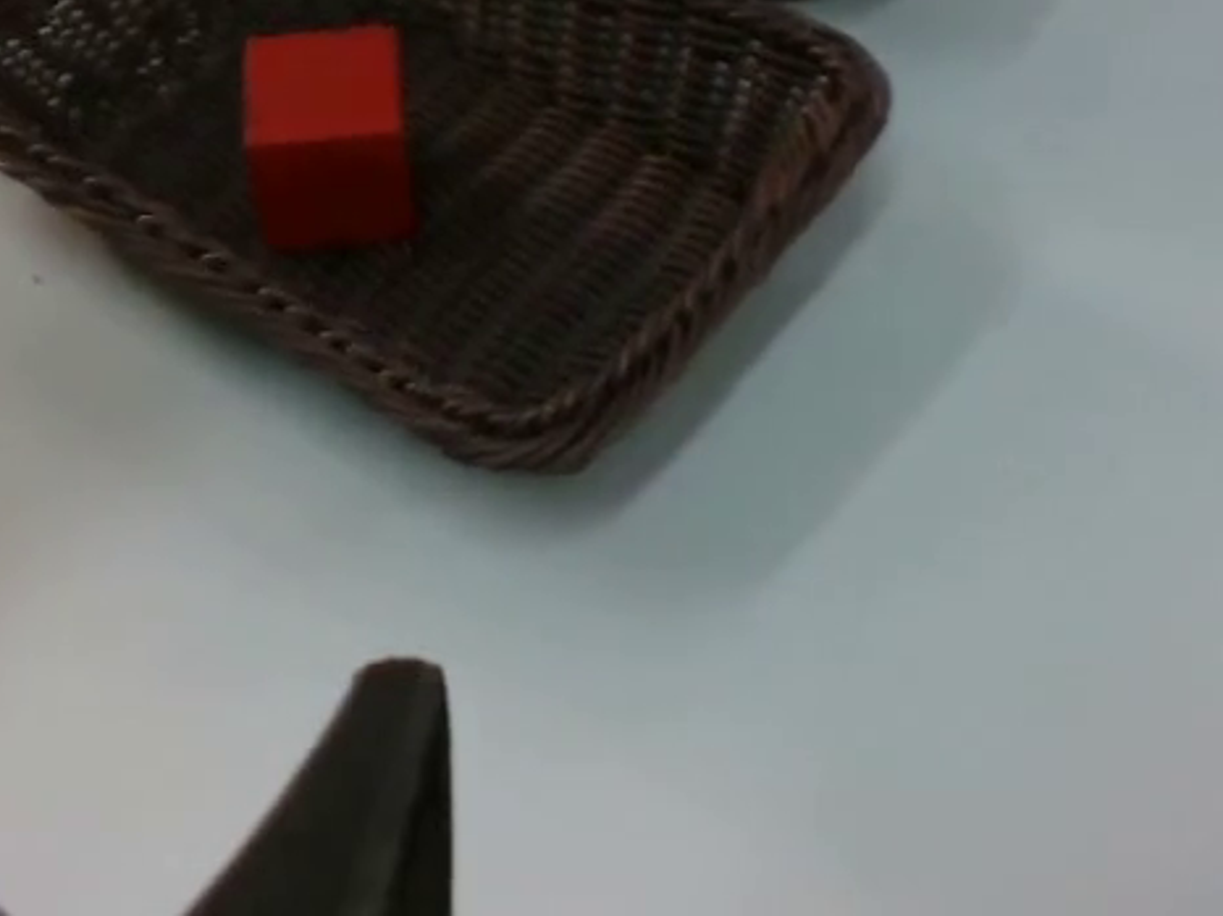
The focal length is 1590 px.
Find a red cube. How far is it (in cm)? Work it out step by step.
Pixel: (324, 90)
Opposite edges: (317, 33), (335, 245)
Apparent span = √((335 − 317)² + (245 − 33)²) = 213 px
Physical span ≈ 6.8 cm
Distance = focal length × physical span / apparent span = 1590 × 6.8 / 213 = 50.8 cm
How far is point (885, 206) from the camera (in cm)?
54.2
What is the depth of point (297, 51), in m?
0.51
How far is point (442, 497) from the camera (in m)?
0.47
